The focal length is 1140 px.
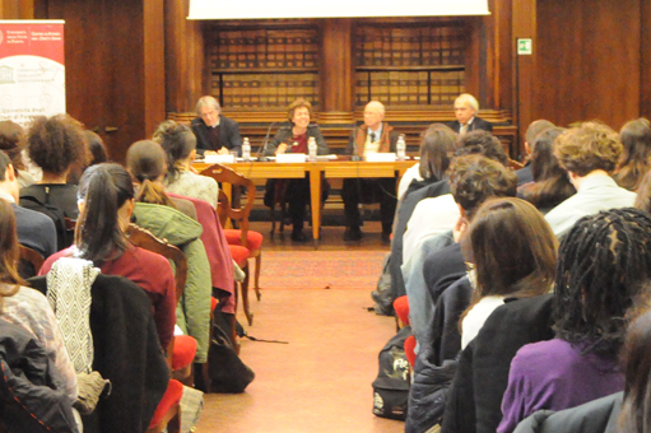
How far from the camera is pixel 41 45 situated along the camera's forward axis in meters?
8.76

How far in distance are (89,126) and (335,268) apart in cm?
415

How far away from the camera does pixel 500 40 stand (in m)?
10.3

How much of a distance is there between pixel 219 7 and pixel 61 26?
69.1 inches

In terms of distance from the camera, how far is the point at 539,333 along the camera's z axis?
89.5 inches

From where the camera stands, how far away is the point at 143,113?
11244 millimetres

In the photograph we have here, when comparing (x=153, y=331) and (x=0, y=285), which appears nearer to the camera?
(x=0, y=285)

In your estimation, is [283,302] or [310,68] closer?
[283,302]

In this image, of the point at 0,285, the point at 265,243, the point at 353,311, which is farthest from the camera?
the point at 265,243

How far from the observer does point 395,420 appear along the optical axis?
4.78 metres

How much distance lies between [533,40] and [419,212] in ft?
21.4

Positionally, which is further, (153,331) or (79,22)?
(79,22)

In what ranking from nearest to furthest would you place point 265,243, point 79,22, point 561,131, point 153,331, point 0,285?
point 0,285 < point 153,331 < point 561,131 < point 265,243 < point 79,22

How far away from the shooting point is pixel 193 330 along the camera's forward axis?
4.38 metres

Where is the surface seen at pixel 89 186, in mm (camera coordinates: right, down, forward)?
(-695, -87, 3328)

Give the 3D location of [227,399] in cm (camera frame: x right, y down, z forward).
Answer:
(-43, 80, 506)

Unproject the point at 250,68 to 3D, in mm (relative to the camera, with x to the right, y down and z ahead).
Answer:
(-714, -1412, 10795)

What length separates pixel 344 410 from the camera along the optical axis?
4883mm

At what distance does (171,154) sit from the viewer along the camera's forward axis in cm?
570

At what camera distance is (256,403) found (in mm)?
5005

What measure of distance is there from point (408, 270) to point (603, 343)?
274 centimetres

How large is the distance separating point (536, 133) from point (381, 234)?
13.5 ft

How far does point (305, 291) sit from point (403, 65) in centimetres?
399
